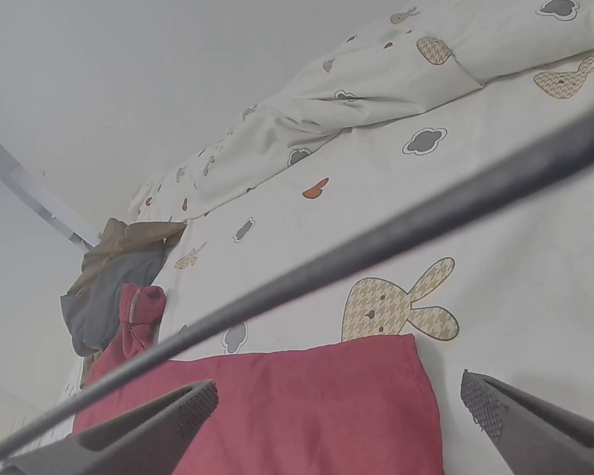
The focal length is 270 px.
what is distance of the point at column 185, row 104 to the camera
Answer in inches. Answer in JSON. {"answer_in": 40.1}
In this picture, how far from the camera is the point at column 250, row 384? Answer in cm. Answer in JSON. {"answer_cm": 17.8}
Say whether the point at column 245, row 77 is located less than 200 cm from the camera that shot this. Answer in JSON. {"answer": true}
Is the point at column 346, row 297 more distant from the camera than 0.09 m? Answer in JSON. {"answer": true}
